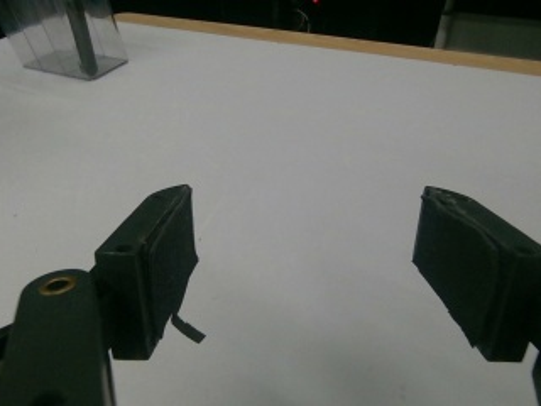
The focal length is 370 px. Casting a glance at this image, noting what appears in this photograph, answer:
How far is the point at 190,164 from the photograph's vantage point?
268mm

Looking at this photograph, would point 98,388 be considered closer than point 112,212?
Yes

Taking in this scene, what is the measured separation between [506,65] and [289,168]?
30.3cm

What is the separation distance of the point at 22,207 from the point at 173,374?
0.17 metres

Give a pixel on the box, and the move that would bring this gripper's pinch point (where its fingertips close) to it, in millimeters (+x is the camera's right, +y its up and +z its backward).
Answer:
[58,32], offset (-225, 178, -260)

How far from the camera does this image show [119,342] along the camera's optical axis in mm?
75

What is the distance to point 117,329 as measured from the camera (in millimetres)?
74

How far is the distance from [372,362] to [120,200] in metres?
0.18

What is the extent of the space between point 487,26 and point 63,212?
64.49 inches

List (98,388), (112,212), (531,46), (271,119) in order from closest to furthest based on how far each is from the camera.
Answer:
(98,388)
(112,212)
(271,119)
(531,46)

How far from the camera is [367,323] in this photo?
0.16 m

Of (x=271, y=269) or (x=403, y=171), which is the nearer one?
(x=271, y=269)

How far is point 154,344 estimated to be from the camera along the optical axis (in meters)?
0.08

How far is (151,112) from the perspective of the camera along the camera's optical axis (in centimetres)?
33.4

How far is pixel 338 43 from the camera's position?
1.570 feet

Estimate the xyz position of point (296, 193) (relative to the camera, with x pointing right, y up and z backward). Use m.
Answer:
(0.017, 0.006, -0.234)

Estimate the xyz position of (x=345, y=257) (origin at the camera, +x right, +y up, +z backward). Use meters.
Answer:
(0.040, -0.029, -0.193)

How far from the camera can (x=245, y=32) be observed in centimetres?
53.8
